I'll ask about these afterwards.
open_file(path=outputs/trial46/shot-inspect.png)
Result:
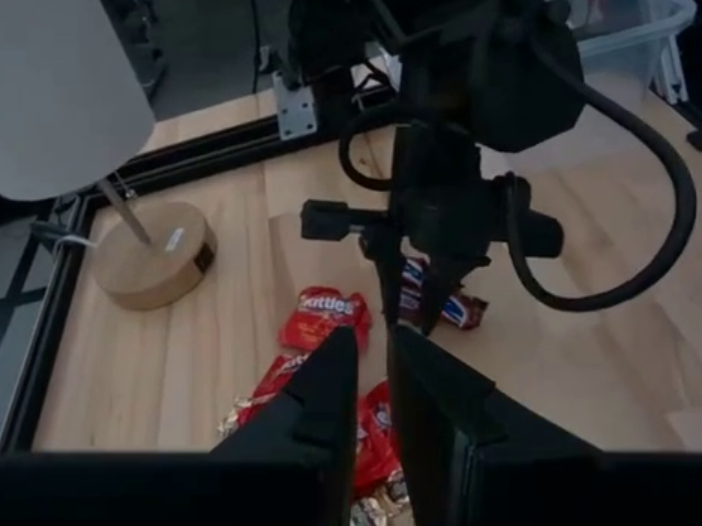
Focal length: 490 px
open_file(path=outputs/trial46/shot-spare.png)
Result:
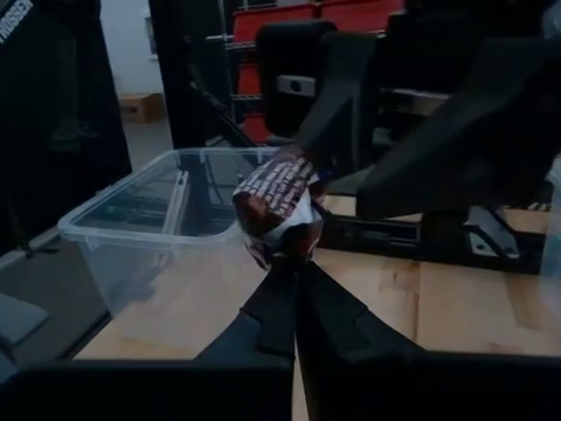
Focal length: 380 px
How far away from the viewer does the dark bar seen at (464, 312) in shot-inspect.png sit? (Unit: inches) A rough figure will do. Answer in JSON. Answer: {"estimate_in": 17}
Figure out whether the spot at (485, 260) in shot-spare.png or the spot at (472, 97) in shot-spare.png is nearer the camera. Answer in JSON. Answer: {"estimate": "spot at (472, 97) in shot-spare.png"}
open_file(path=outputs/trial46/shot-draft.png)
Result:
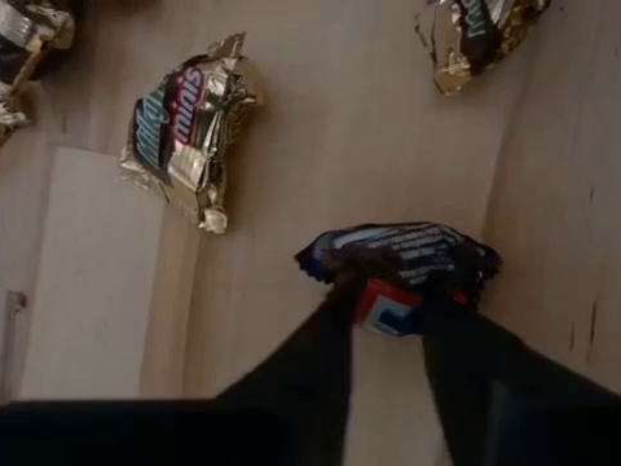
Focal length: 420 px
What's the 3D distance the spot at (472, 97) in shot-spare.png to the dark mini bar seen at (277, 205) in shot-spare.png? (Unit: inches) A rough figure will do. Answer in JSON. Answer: {"estimate_in": 3}
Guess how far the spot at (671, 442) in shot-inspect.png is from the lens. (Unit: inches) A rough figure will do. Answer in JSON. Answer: {"estimate_in": 14}
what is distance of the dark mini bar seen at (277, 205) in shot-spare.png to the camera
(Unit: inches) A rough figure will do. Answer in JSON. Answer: {"estimate_in": 4}
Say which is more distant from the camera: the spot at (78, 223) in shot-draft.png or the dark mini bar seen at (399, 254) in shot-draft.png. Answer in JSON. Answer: {"estimate": "spot at (78, 223) in shot-draft.png"}
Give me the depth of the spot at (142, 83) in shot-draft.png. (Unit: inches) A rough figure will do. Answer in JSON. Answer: {"estimate_in": 5}
